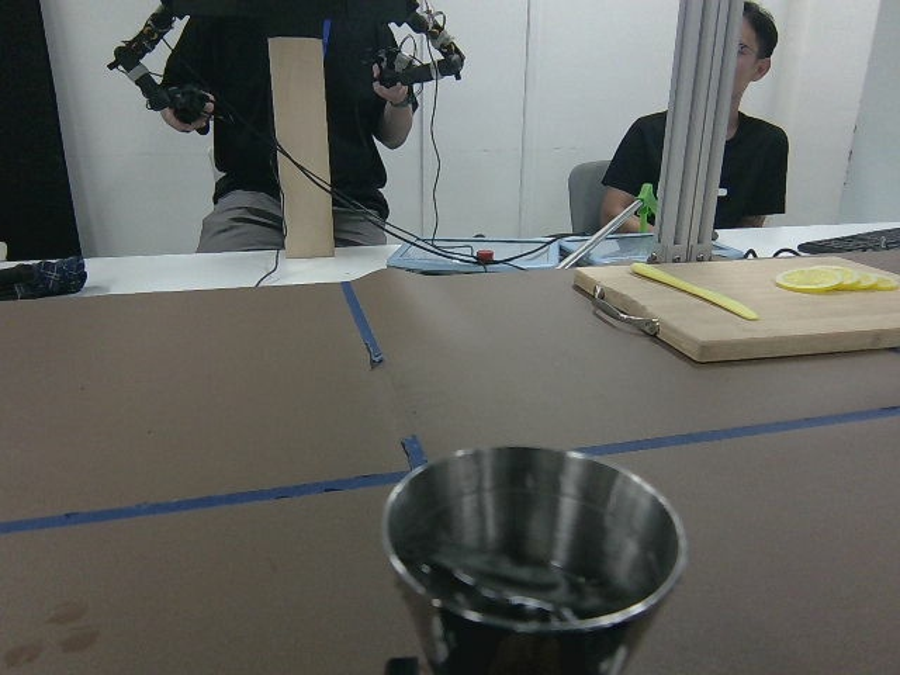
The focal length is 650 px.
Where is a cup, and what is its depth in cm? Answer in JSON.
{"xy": [536, 558], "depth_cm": 20.5}
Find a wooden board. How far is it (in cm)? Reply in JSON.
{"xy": [838, 319], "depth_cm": 53.2}
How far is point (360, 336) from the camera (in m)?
0.539
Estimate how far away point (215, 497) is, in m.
0.319
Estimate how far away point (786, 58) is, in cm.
244.7
